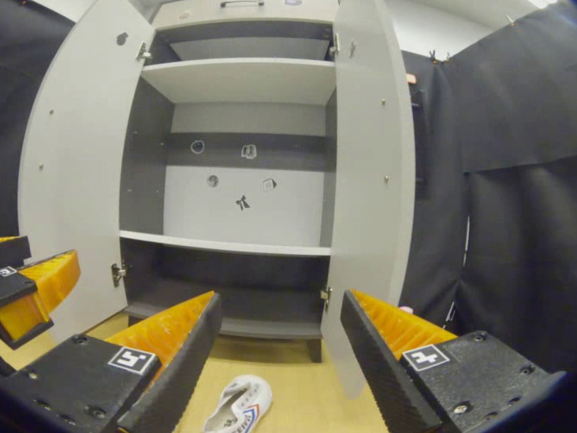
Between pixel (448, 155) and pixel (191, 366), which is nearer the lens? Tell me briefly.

Pixel (191, 366) sits closer.

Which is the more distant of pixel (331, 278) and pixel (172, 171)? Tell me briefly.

Farther: pixel (172, 171)

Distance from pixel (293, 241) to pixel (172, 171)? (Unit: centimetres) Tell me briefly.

approx 45.8 cm

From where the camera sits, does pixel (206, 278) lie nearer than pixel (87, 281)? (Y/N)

N

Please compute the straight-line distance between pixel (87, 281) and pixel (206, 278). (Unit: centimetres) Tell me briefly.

approx 40.6 cm

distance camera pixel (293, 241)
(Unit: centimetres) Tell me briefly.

Roughly 76.2 cm.

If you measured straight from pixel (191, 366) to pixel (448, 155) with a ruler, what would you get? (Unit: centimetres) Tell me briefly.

I'd say 125.2 cm.

